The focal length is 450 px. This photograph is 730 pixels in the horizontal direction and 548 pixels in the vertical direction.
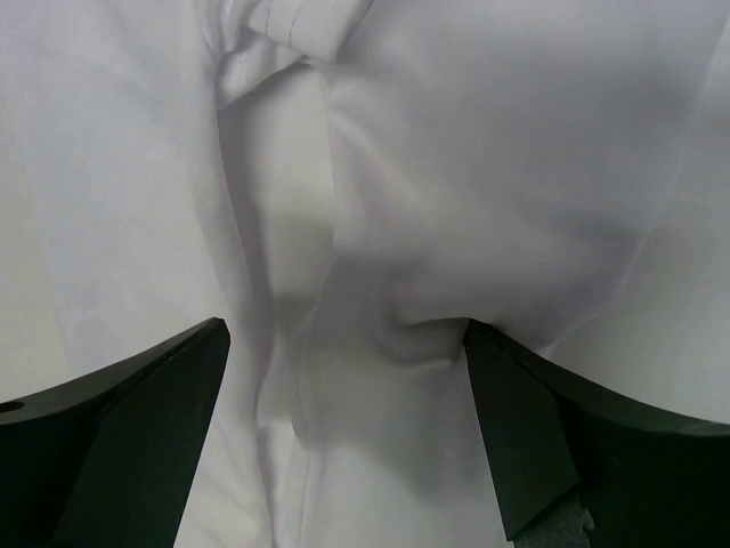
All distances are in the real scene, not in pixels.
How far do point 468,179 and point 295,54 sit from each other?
6.4 centimetres

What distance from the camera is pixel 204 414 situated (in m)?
0.13

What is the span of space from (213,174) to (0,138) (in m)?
0.10

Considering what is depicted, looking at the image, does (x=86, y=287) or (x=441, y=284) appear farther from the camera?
(x=86, y=287)

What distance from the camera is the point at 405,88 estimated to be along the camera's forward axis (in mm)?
129

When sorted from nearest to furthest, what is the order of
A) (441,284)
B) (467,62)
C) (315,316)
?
(467,62) → (441,284) → (315,316)

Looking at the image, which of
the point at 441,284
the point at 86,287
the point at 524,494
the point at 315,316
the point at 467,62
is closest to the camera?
the point at 524,494

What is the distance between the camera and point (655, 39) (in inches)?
4.17

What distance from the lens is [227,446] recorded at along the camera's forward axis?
20.3 centimetres

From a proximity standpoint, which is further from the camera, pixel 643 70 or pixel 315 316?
pixel 315 316

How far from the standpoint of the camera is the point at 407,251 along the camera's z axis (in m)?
0.14

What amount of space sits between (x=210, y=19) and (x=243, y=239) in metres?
0.07

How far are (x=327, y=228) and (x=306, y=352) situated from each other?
5.3 cm

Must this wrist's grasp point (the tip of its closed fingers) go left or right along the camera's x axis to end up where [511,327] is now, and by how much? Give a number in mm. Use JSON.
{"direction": "right", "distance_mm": 56}

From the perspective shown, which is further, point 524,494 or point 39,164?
point 39,164

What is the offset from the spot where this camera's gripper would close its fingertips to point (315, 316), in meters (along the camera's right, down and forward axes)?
(-0.013, -0.003, 0.021)

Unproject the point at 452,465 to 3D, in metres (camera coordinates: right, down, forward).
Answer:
(0.034, 0.072, 0.174)

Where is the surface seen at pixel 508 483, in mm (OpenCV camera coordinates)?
(35, 50, 109)

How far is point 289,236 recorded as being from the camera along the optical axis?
0.533ft

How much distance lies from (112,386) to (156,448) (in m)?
0.02

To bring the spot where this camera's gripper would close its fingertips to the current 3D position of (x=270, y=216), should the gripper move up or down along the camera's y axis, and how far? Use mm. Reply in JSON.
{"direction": "up", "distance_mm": 40}

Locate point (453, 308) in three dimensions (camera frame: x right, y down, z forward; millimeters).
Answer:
(30, 9, 151)

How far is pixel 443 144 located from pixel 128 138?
0.410ft

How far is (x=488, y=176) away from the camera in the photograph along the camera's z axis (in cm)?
13.2

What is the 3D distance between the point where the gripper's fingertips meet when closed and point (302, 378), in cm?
4.6

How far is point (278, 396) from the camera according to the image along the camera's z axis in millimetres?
192

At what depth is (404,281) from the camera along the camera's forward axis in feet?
0.49
